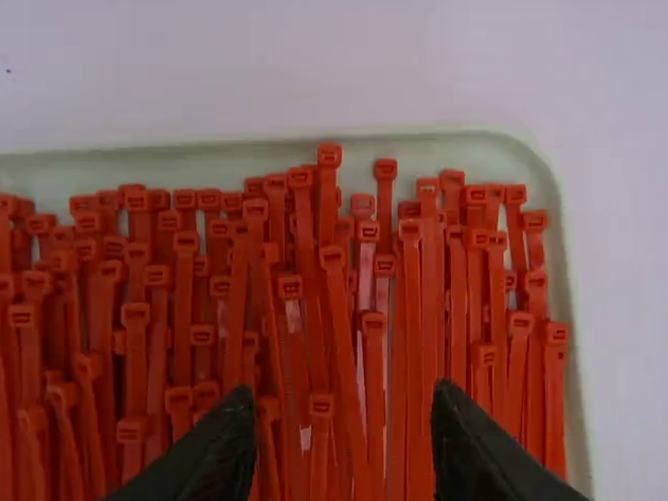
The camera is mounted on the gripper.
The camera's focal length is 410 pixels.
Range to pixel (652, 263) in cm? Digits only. 17.5
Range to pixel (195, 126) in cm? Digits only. 17.5
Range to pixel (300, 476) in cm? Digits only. 15.1
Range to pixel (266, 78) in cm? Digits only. 17.9
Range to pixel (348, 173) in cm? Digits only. 17.1
